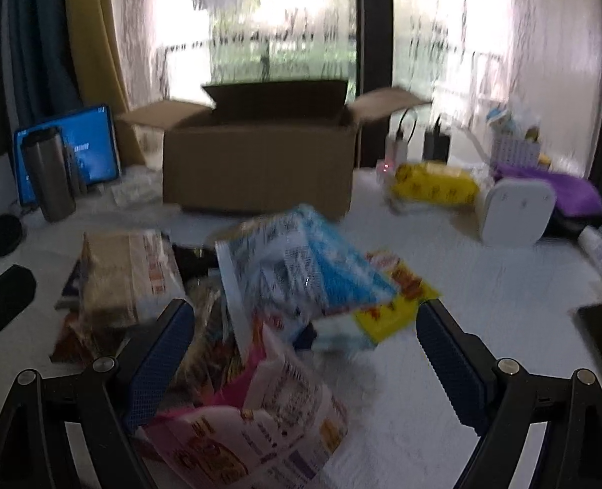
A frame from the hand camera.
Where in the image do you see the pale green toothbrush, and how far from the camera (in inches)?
Not in the image
Give the pixel coordinates of the open cardboard box.
(259, 159)
